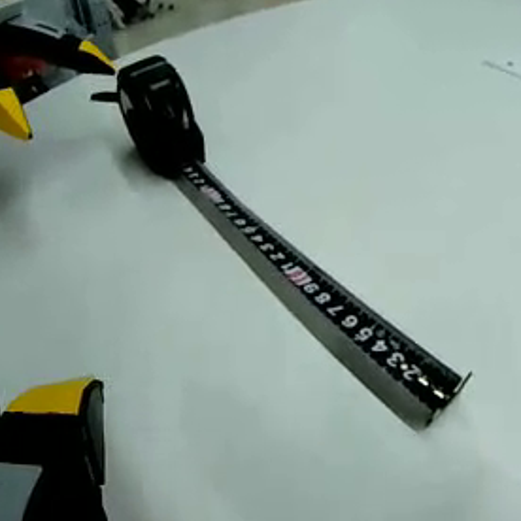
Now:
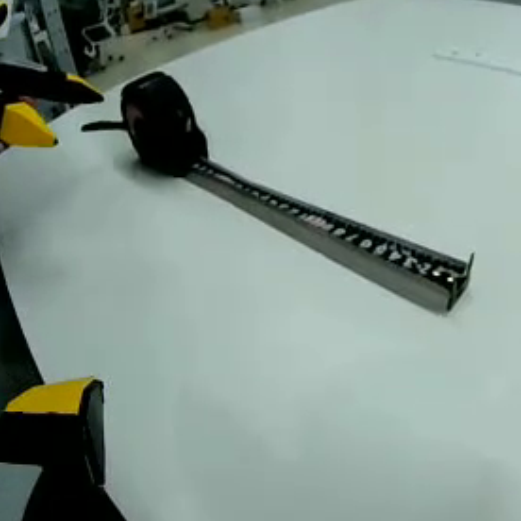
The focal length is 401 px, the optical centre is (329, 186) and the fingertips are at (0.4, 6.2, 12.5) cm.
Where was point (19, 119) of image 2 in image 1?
[0, 108]
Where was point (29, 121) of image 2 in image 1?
[7, 112]
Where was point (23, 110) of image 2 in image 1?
[4, 98]
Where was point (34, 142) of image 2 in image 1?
[12, 132]
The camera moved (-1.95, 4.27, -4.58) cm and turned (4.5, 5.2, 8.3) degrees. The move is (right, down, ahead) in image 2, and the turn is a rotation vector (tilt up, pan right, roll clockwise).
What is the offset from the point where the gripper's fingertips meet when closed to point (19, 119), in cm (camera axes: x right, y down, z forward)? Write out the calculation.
Match in image 1: (0, 108)
Lens distortion: too large to triangulate
Depth: about 21.7 cm
Right of the camera: about -21.8 cm
Down from the camera: about -4.7 cm
Offset = (right, down, depth) - fingertips = (-21.8, -4.7, 21.7) - (0.4, 6.2, 12.5) = (-22.2, -10.9, 9.2) cm
Would closing now pinch that exact spot? no
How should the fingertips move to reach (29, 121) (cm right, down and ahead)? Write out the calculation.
Match in image 1: (7, 112)
Lens distortion: too large to triangulate
Depth: about 22.0 cm
Right of the camera: about -21.0 cm
Down from the camera: about -4.6 cm
Offset = (right, down, depth) - fingertips = (-21.0, -4.6, 22.0) - (0.4, 6.2, 12.5) = (-21.4, -10.8, 9.5) cm
Would closing now pinch that exact spot? no
